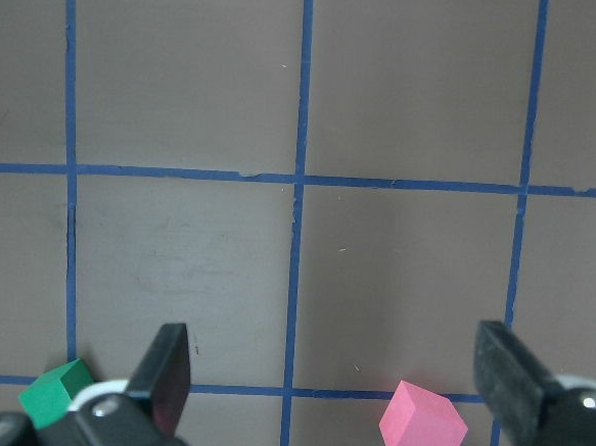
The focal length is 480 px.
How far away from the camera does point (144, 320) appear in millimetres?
518

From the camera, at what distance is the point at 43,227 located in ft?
1.648

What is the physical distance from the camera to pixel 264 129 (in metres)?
0.494

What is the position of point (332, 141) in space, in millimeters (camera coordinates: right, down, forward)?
(36, -85, 497)

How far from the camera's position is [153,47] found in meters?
0.481

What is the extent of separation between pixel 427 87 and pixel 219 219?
0.844 ft

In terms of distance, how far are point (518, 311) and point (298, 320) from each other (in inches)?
9.55

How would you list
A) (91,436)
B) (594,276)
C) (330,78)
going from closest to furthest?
(91,436), (330,78), (594,276)

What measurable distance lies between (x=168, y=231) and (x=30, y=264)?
15.2cm

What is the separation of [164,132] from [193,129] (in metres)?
0.031

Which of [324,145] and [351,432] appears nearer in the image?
[324,145]

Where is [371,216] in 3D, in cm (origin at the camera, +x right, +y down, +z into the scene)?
(7.8, -0.7, 50.9)

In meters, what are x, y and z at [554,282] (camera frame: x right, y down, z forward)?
(0.280, 0.065, 0.523)

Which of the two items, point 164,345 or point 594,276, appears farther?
point 594,276

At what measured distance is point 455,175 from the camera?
505 millimetres

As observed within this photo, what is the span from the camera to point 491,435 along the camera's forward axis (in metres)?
0.544

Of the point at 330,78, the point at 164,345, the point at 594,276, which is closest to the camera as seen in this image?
the point at 164,345

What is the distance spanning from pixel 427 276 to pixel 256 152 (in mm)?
227

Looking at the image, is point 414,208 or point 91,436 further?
point 414,208

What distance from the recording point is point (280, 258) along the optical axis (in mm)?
512

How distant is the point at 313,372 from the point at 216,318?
122 mm

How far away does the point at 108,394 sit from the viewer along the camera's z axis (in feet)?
0.340

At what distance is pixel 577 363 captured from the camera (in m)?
0.536
